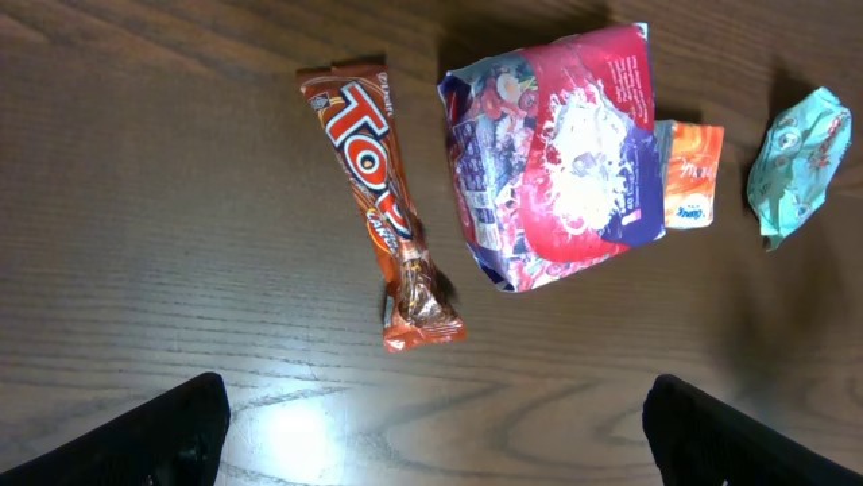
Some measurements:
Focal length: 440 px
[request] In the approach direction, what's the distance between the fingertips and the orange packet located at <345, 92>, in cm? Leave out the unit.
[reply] 17.5
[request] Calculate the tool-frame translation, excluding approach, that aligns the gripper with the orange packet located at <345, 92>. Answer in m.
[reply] 0.048 to the left, 0.042 up
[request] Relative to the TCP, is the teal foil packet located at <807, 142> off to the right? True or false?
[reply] True
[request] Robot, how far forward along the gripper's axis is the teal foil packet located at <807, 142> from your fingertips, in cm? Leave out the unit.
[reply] 26.5
